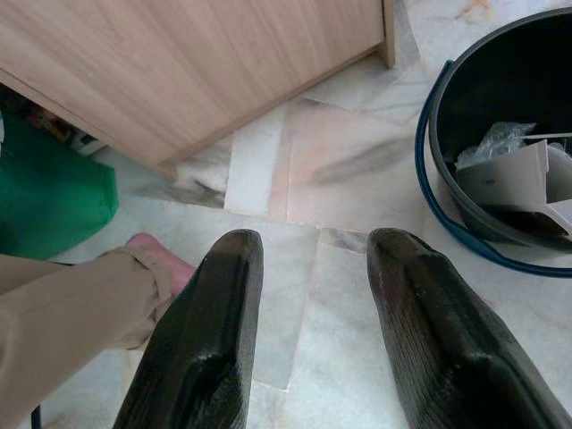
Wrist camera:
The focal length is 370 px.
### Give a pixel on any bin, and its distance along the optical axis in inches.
(501, 115), 24 inches

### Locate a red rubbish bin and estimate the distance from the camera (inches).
Not in this picture

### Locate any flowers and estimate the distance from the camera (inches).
Not in the image

